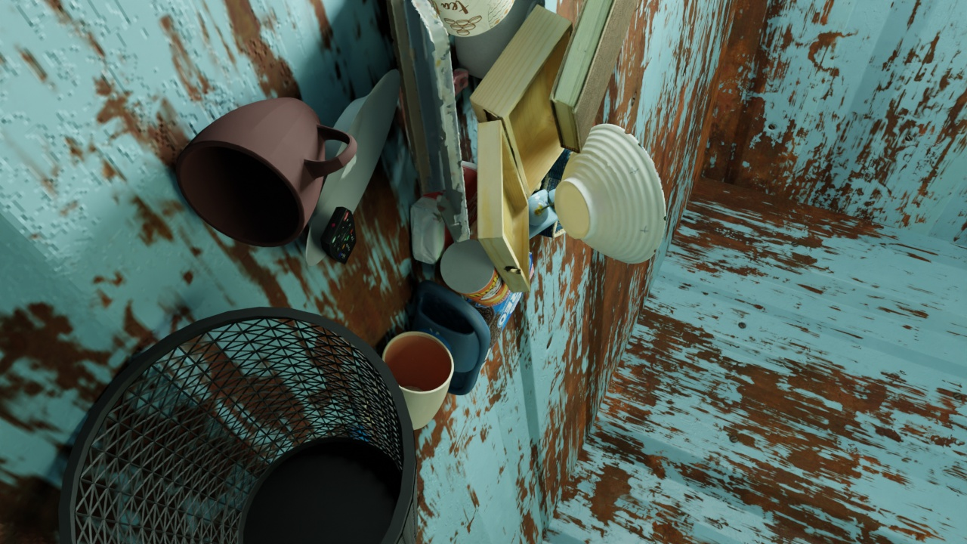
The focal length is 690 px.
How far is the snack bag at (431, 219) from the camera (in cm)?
80.5
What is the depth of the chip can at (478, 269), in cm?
87.9
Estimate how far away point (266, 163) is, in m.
0.421
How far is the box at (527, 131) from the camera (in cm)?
79.0
